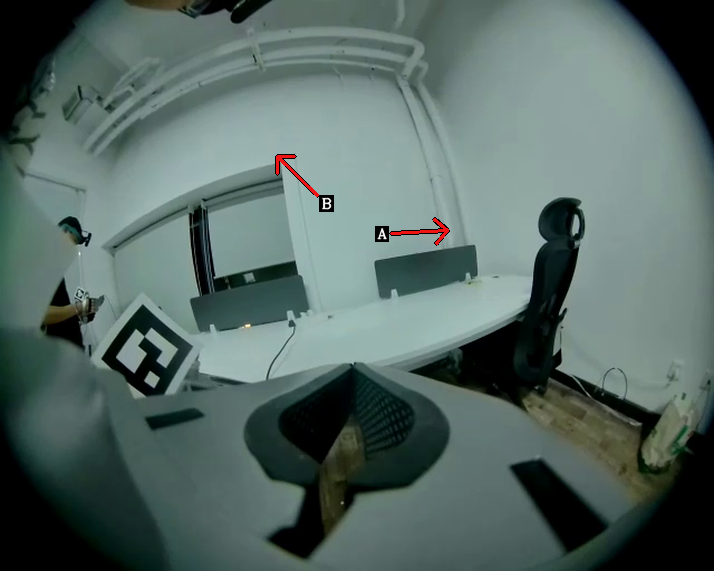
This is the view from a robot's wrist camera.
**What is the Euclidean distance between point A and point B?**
About 1.305 metres.

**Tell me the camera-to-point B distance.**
About 0.934 metres.

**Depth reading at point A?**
About 1.105 metres.

